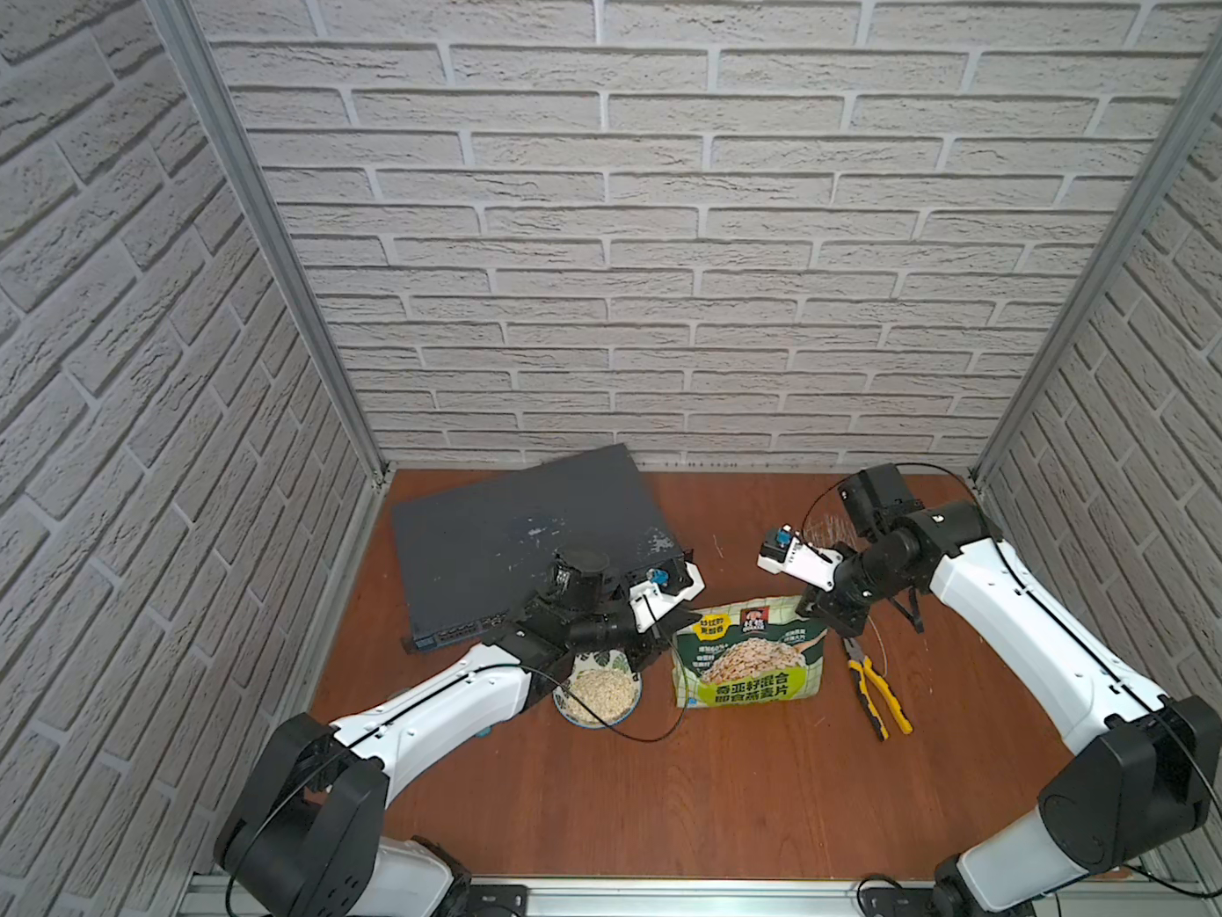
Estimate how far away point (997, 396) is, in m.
1.140
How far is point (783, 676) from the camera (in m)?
0.880
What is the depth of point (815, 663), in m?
0.874
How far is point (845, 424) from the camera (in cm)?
119.9
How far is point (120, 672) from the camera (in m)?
0.664
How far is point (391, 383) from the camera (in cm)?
112.3
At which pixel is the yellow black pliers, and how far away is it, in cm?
(862, 668), 95.4 cm
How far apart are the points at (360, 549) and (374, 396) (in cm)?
27.7
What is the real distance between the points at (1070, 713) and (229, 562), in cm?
94.1
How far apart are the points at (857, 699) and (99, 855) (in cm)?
91.2
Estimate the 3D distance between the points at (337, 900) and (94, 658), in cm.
40.5
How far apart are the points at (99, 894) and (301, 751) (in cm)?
43.3
